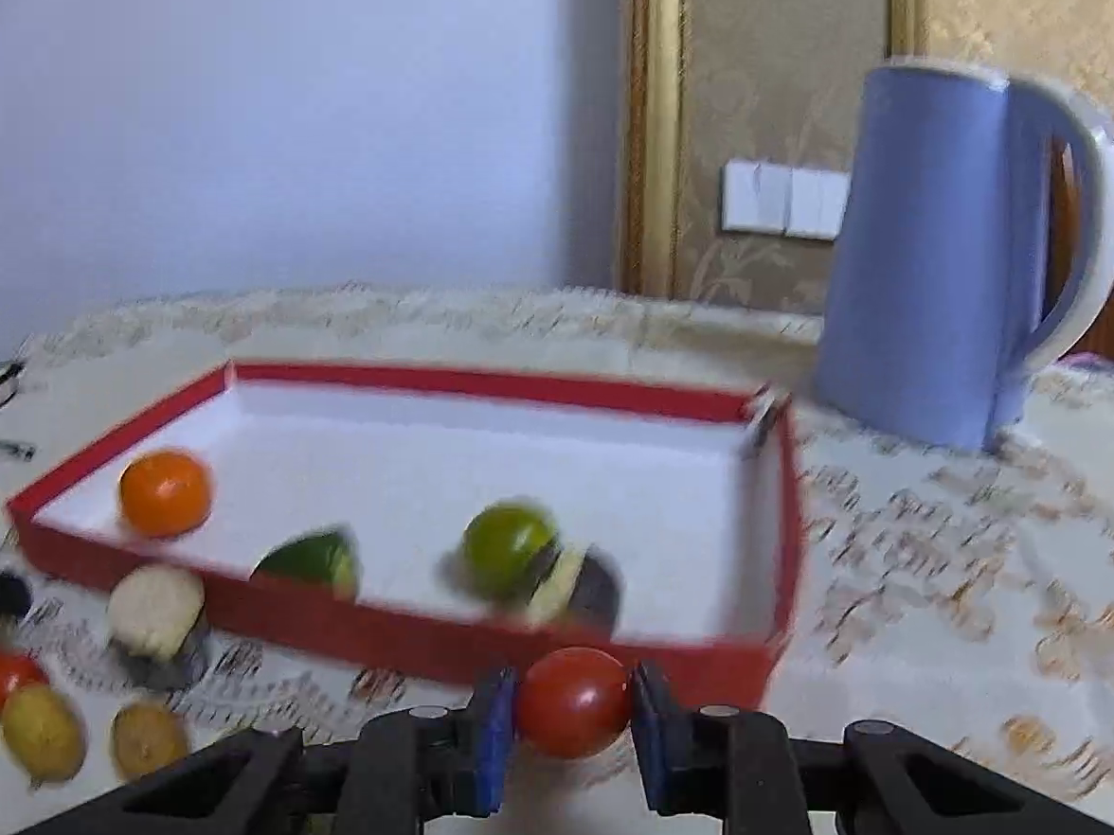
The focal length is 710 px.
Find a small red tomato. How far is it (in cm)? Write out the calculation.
Position in the image: (576, 701)
Endpoints: (573, 648), (573, 759)
Span in pixels = 759 - 648 = 111 px
Real span ~ 2.1 cm
Distance = focal length * real span / span in pixels = 710 * 2.1 / 111 = 13.4 cm
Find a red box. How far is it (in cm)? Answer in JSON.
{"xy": [399, 612], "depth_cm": 19.3}
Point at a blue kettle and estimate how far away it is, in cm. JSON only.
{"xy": [950, 257], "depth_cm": 33.4}
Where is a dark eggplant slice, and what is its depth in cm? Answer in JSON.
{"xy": [580, 585], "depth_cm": 21.7}
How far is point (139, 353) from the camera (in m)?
0.533
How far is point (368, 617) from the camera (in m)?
0.198
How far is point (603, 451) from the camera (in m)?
0.346
